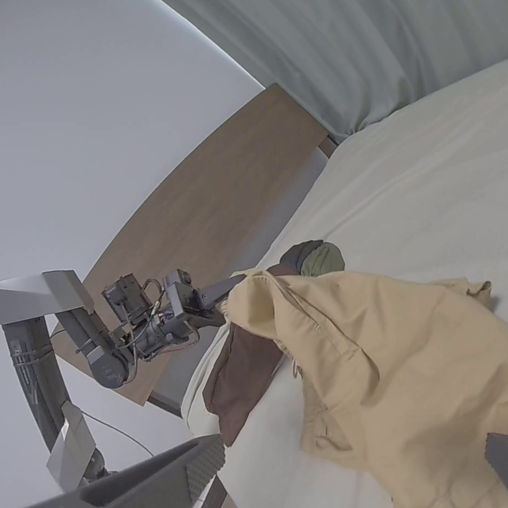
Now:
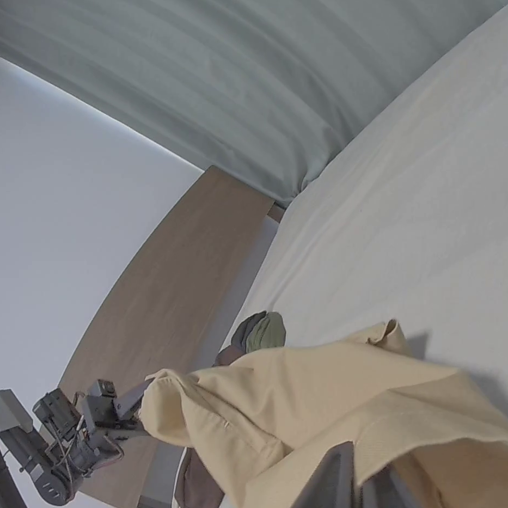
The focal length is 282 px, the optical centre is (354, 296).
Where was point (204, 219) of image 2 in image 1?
[259, 136]
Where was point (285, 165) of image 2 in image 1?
[349, 102]
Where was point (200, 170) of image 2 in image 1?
[261, 86]
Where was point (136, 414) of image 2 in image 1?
[218, 305]
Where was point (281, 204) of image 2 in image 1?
[334, 139]
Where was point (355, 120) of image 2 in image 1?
[432, 78]
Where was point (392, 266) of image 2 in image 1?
[471, 236]
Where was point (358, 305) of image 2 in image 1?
[434, 259]
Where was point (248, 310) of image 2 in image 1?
[295, 235]
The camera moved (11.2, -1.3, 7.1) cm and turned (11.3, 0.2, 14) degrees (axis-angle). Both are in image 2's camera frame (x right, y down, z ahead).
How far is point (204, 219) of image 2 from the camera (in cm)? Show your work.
Same point in image 1: (259, 136)
Lens distortion: too large to triangulate
Estimated depth ≈ 117.2 cm
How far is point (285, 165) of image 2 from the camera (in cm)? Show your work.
Same point in image 1: (349, 102)
Lens distortion: too large to triangulate
Estimated depth ≈ 127.7 cm
